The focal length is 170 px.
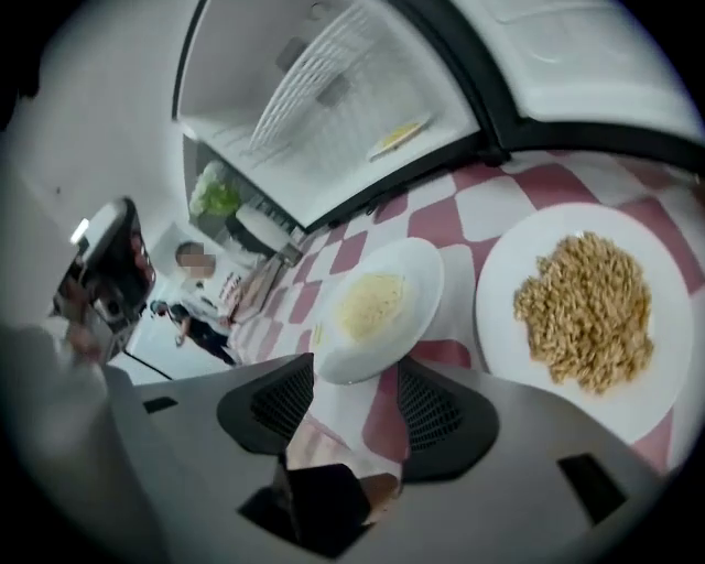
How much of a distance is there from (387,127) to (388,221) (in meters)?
0.282

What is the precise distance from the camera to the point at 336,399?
5.64 inches

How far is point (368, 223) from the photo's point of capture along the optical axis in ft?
0.954

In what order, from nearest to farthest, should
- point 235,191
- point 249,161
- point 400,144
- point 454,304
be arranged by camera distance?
1. point 454,304
2. point 400,144
3. point 249,161
4. point 235,191

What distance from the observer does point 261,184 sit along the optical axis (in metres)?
0.315

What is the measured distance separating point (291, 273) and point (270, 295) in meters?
0.096

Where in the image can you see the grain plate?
(588, 315)

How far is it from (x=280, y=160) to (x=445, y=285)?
456 mm

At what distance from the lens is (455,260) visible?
0.140 metres

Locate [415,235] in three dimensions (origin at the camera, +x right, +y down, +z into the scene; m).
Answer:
(0.076, -0.052, 0.194)

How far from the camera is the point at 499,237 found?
4.61 inches

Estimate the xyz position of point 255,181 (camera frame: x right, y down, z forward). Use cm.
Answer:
(-21.5, -21.0, 30.3)

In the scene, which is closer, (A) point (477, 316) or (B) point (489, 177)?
(A) point (477, 316)

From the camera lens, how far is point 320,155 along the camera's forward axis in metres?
0.421

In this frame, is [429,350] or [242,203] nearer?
[429,350]

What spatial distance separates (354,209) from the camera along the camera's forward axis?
374mm

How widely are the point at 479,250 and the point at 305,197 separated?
15.89 inches

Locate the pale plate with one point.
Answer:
[375, 308]

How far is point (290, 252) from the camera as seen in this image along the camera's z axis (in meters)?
0.415
